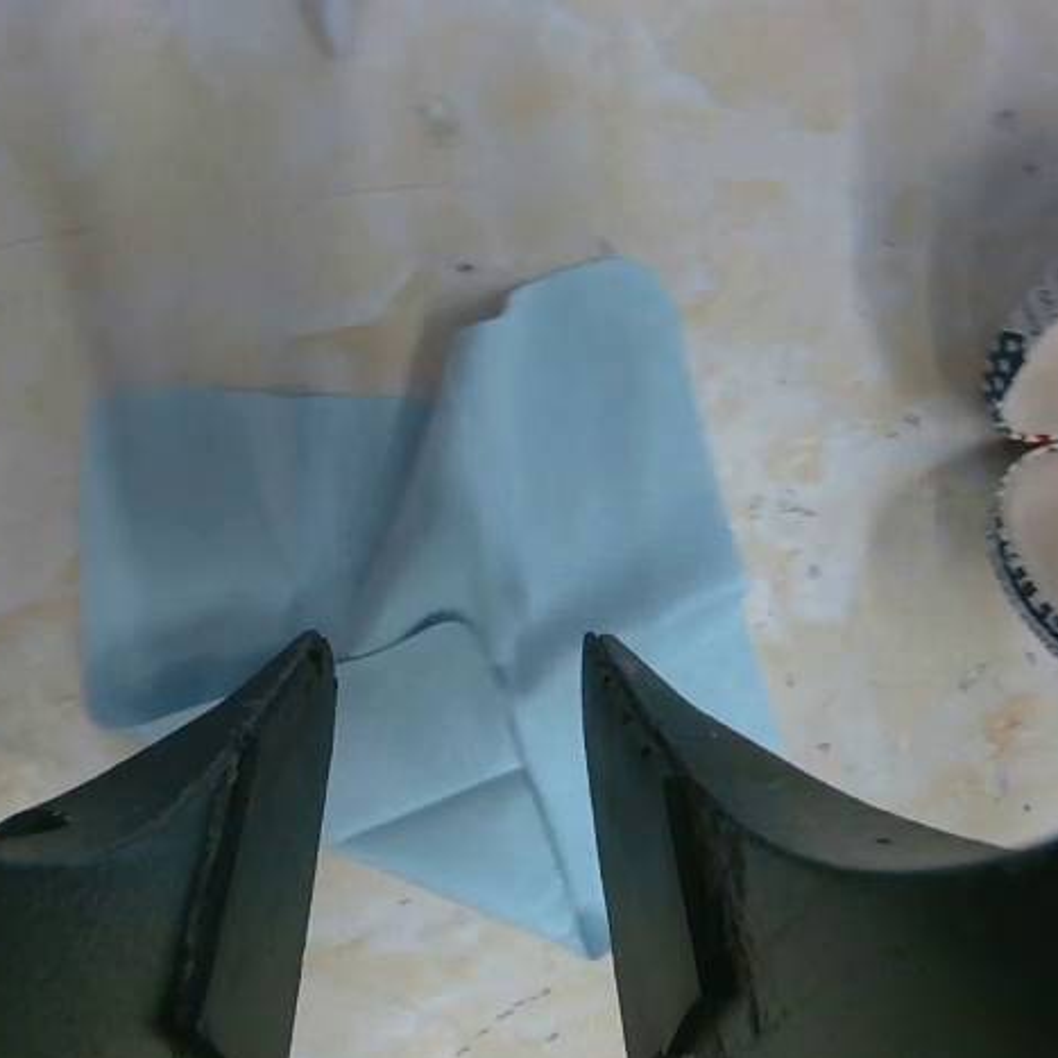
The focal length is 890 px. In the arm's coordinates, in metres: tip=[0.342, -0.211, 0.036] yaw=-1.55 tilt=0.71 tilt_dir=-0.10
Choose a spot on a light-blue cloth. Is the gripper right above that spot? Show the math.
Light-blue cloth: at (454, 538)
Where the gripper would land: (450, 629)
Gap right in the image ≈ 0.000 m
Gap up in the image ≈ 0.018 m
Image right, in the arm's axes = (cos(yaw), sin(yaw)) = (cos(-1.55), sin(-1.55)) = (0.021, -1.000)
Image up, in the arm's axes = (-sin(yaw), cos(yaw)) = (1.000, 0.021)
Move = gap right × image right + gap up × image up = 0.000 × (0.021, -1.000) + 0.018 × (1.000, 0.021) = (0.018, 0.000) m
New position = tip + move = (0.342, -0.211) + (0.018, 0.000) = (0.360, -0.211) m
Length of the move = √(0.018² + 0.000²) = 0.018 m
Lined up (within 0.02 m)? 0.018 < 0.02, so yes
